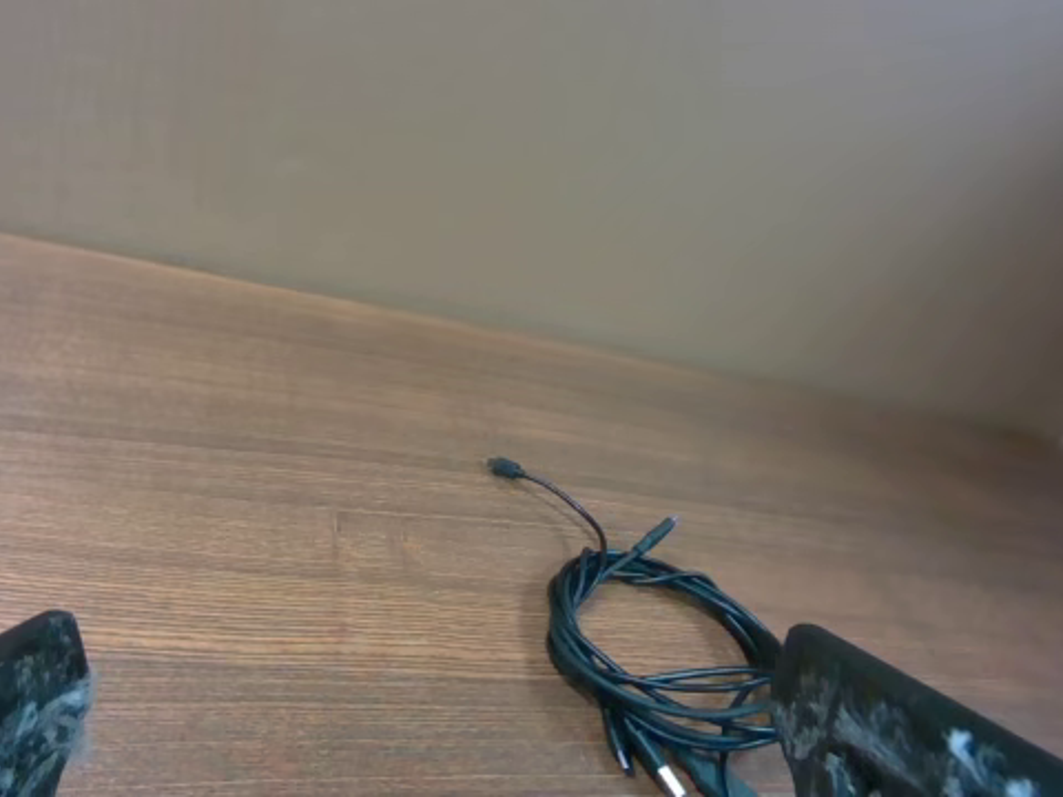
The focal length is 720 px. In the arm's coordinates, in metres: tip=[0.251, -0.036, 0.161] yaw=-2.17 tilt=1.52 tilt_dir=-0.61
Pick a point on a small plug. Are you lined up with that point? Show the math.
Small plug: at (506, 468)
Where the gripper would land if lowered straight down: below the image
Error right in the image ≈ 0.091 m
Error up in the image ≈ 0.312 m
Image right, in the arm's axes = (cos(yaw), sin(yaw)) = (cos(-2.17), sin(-2.17)) = (-0.564, -0.826)
Image up, in the arm's axes = (-sin(yaw), cos(yaw)) = (0.826, -0.564)
Move = error right × image right + error up × image up = 0.091 × (-0.564, -0.826) + 0.312 × (0.826, -0.564) = (0.206, -0.251) m
New position = tip + move = (0.251, -0.036) + (0.206, -0.251) = (0.457, -0.287) m
Distance to move = √(0.206² + (-0.251)²) = 0.325 m
Lined up (within 0.02 m)? 0.325 ≥ 0.02, so no
